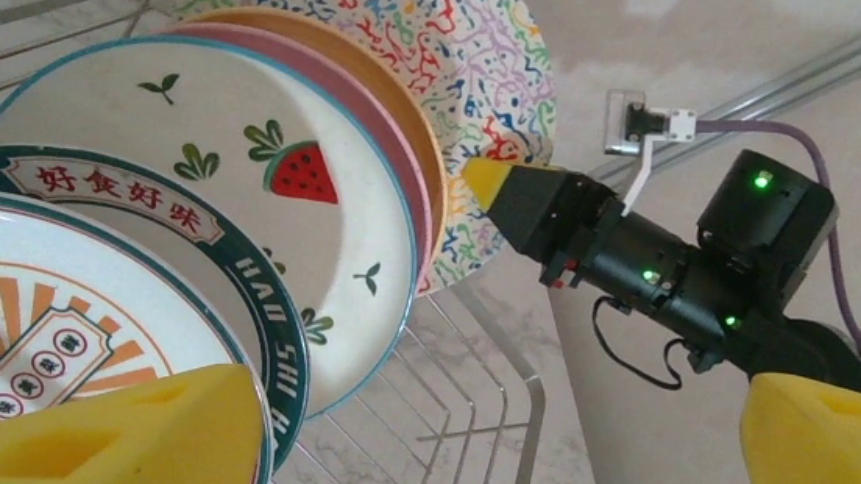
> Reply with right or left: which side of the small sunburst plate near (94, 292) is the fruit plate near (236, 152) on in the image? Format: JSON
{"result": "right"}
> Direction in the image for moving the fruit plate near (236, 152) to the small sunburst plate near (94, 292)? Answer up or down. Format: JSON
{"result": "down"}
